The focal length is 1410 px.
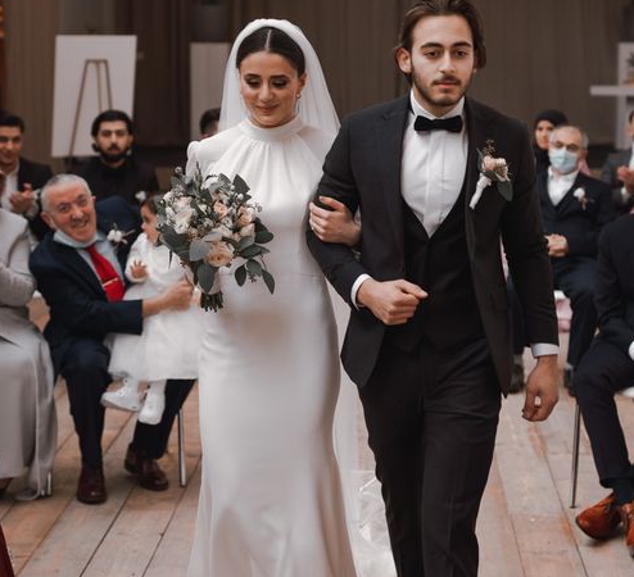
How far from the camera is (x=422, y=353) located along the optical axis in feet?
10.9

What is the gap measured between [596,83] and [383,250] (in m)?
12.4

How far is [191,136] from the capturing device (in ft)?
47.6

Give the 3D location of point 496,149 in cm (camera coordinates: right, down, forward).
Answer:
(42, -32, 330)

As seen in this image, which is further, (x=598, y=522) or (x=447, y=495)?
(x=598, y=522)

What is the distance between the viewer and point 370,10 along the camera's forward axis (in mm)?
15136

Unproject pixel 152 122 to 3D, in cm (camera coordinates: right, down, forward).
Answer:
(-174, -175, 1498)

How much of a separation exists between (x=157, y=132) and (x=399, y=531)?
11.8m

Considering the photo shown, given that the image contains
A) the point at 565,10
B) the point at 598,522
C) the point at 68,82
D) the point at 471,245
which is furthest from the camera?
the point at 565,10

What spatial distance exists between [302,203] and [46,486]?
2.19m

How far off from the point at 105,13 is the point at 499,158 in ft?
39.4

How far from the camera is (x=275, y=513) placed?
3.70 metres

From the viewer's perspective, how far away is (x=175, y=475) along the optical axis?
5650 millimetres

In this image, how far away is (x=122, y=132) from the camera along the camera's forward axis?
7.09 metres

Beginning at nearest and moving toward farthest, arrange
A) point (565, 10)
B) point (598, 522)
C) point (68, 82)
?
point (598, 522), point (68, 82), point (565, 10)

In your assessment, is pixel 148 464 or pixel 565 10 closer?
pixel 148 464

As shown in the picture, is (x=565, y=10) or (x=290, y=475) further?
(x=565, y=10)

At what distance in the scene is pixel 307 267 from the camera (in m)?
3.69

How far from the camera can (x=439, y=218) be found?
3.29m

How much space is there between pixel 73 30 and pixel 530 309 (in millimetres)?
10212

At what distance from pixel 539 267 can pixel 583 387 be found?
5.55 feet

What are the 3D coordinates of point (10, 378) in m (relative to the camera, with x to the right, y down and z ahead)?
(-1.14, 0.34, 5.25)

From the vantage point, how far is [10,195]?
6565 mm
